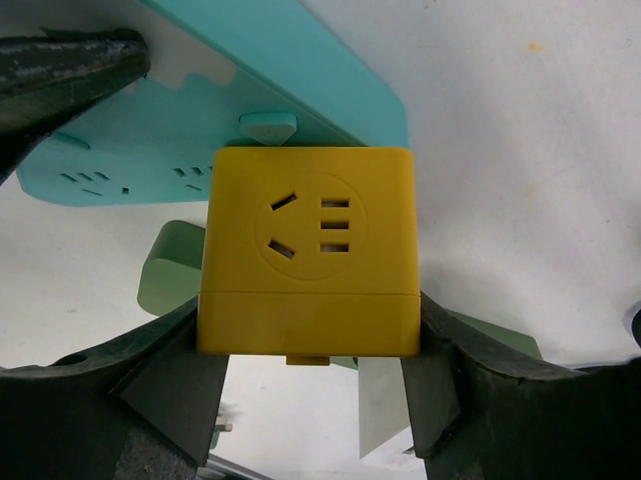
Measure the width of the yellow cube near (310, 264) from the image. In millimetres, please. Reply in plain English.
The real width of the yellow cube near (310, 264) is roughly 56 millimetres.
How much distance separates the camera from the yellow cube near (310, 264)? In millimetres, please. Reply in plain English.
Relative to the camera, the yellow cube near (310, 264) sits at a depth of 102 millimetres.
